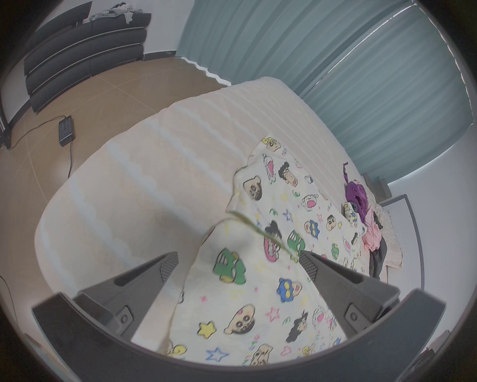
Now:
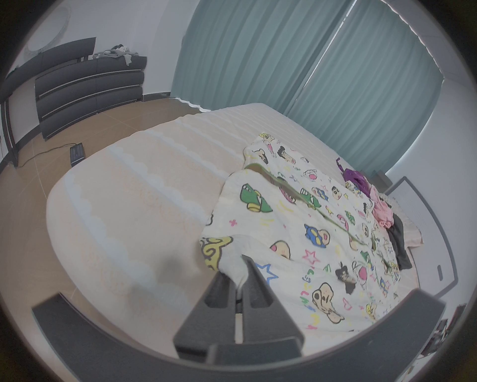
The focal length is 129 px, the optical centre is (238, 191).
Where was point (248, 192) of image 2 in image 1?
[222, 266]
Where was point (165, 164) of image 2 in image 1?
[130, 221]
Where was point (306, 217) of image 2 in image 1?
[284, 270]
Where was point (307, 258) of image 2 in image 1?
[270, 315]
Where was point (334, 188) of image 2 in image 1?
[330, 217]
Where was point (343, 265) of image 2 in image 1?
[304, 313]
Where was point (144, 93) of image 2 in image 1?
[145, 52]
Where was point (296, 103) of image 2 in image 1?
[316, 87]
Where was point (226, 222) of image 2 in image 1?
[196, 299]
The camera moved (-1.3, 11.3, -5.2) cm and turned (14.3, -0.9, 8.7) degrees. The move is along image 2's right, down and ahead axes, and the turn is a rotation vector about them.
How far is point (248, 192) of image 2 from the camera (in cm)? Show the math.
Same point in image 1: (222, 266)
Lens distortion: too large to triangulate
Estimated depth ≈ 15.8 cm
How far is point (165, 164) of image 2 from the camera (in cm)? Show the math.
Same point in image 1: (130, 221)
Lens distortion: too large to triangulate
Estimated depth ≈ 15.4 cm
